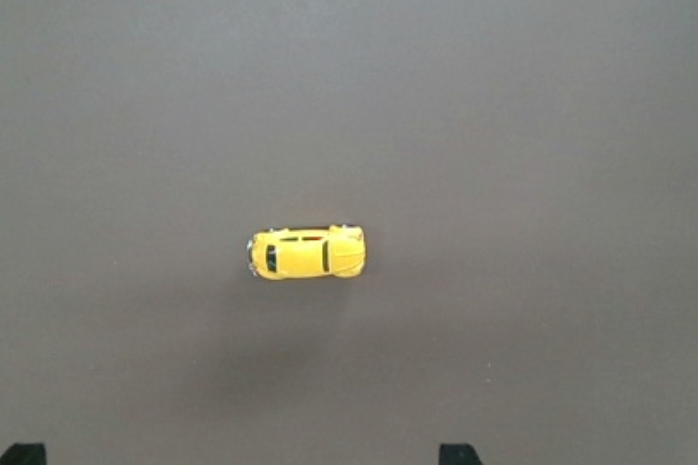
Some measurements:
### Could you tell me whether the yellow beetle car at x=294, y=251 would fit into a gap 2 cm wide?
No

